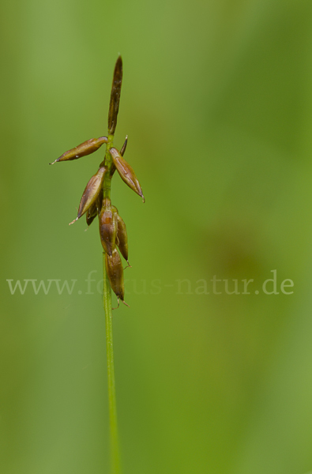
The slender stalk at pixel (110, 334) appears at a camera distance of 1.9 inches.
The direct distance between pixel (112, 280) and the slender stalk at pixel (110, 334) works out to 0.2 inches.
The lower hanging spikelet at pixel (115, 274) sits 1.9 inches from the camera.
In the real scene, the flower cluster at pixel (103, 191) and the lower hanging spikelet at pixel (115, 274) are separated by 0.3 inches, point to point.
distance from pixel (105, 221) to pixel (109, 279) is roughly 0.2 inches
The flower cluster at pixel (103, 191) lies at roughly 2.0 inches from the camera.
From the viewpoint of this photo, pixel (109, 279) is 1.9 inches away.
